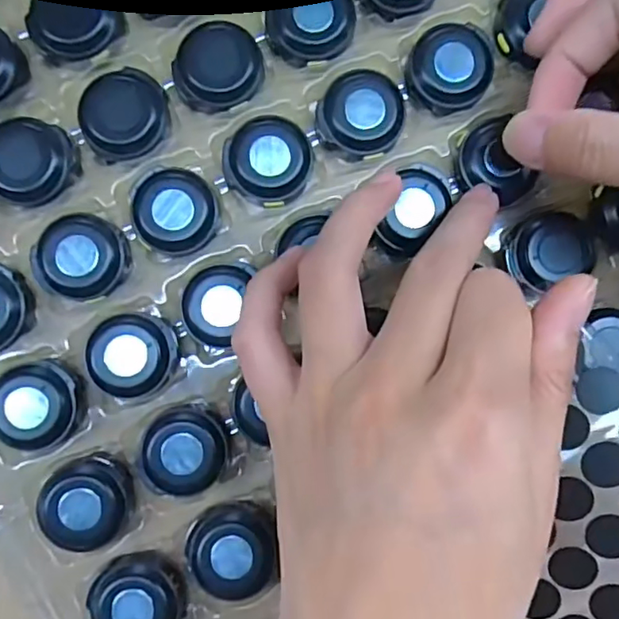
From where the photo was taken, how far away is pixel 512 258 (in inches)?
7.94

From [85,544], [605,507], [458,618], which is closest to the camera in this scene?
[458,618]

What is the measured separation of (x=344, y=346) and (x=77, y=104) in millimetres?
129

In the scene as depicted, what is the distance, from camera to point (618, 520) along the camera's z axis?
16.9cm

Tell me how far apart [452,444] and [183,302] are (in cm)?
10.6

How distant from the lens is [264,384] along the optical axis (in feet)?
0.531

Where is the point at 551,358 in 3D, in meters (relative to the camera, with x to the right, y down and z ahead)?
(0.062, 0.013, 0.148)

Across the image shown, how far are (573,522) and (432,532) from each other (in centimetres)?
6.6

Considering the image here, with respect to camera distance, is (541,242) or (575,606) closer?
(575,606)

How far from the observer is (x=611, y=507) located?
0.168 metres

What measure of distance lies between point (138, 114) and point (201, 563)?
15.3 cm

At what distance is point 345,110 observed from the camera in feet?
0.648

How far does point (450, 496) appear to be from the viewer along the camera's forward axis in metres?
0.130

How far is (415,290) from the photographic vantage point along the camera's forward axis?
0.158m

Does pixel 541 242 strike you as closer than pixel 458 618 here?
No

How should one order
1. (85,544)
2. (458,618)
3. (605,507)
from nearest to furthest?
(458,618)
(605,507)
(85,544)

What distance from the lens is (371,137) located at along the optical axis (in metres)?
0.199

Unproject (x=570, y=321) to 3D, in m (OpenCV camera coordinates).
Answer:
(0.068, 0.003, 0.148)

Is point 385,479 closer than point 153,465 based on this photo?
Yes

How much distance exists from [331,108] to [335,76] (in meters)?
0.012

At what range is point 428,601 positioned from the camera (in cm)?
13.2

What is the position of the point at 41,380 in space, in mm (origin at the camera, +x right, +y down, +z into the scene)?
(-90, 24, 191)

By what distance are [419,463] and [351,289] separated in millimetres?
50
